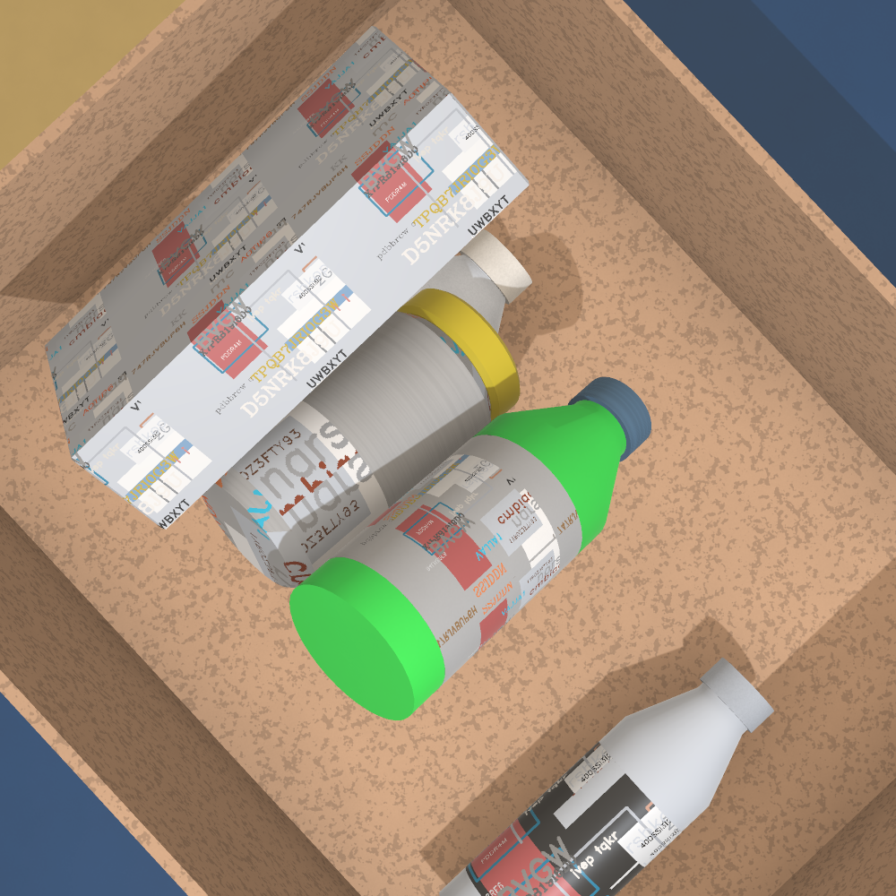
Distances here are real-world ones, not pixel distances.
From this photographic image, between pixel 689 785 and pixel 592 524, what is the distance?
13.8cm

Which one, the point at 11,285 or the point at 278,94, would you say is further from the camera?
the point at 278,94

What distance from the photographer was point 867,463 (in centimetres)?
66.6

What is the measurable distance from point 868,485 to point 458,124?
0.910 feet

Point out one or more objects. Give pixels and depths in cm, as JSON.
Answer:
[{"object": "jar", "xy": [366, 436], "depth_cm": 53.4}, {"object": "box", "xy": [274, 277], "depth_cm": 49.3}]

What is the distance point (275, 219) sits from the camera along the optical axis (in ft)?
1.673

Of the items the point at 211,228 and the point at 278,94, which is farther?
the point at 278,94

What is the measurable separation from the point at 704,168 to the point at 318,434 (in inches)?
6.61

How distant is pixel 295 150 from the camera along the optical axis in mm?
533

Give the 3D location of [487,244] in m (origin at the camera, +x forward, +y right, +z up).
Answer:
(0.626, 0.016, 0.083)

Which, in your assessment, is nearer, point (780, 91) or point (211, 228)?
point (211, 228)

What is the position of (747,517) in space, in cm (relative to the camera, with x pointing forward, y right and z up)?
(66.5, 12.9, -3.0)

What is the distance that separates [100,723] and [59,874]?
0.510 ft

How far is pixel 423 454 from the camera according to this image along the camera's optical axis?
1.790 ft

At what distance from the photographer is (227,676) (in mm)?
663

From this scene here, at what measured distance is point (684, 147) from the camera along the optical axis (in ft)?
1.819

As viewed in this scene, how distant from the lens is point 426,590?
494 millimetres

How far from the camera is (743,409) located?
2.188 feet
